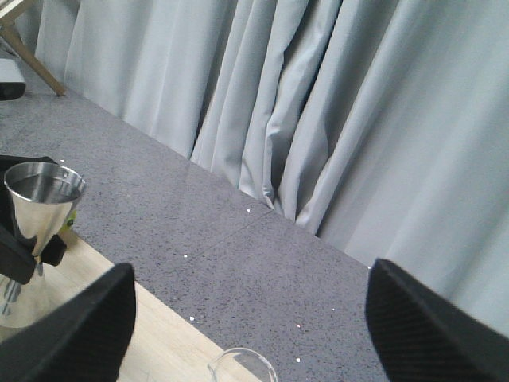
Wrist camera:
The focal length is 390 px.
Operator: Measure how far the jigger at pixel x=40, y=207 is from the gripper's fingertips. Measure in centimetres.
Robot: Distance is 18.4 centimeters.
